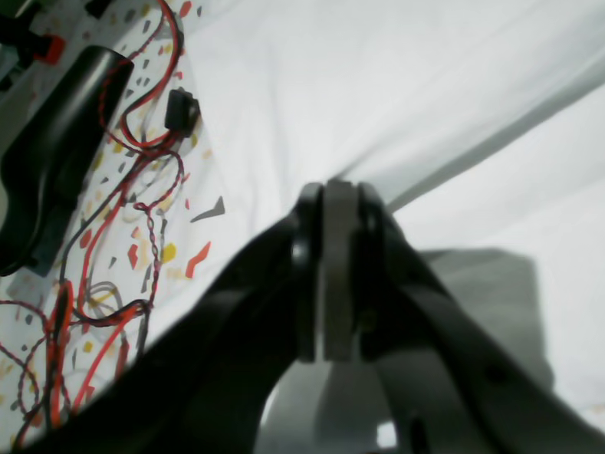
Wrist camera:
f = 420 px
The spot at pixel column 353, row 424 is how far from the camera? Answer in a sentence. Answer: I'd estimate 129 mm.
The spot at pixel column 41, row 170 is how far from the camera? Answer in a sentence. Answer: I'd estimate 315 mm.
The spot at pixel column 405, row 172 is how far from the camera? Answer in a sentence. Answer: I'd estimate 146 mm.
The spot at pixel column 159, row 182 is how far from the camera? Answer in a sentence. Answer: I'd estimate 256 mm.
The spot at pixel column 265, row 196 is how far from the camera? Answer in a sentence. Answer: I'd estimate 190 mm.
The spot at pixel column 1, row 235 is how far from the camera? Answer in a sentence. Answer: I'd estimate 315 mm.
What depth does the camera see the spot at pixel column 93, row 287 at? Tell me briefly. Answer: Approximately 267 mm.
